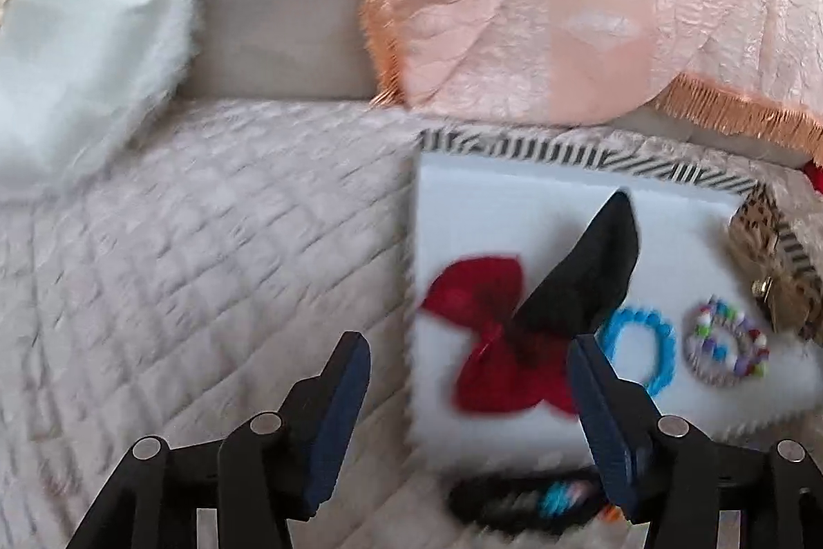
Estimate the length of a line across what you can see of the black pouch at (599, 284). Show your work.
True size: about 3.9 cm
Opposite edges: (565, 256), (621, 303)
Apparent size = sqrt((621 - 565)^2 + (303 - 256)^2) = 73 px
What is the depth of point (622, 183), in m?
0.339
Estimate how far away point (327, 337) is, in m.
0.219
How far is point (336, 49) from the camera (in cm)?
37.7
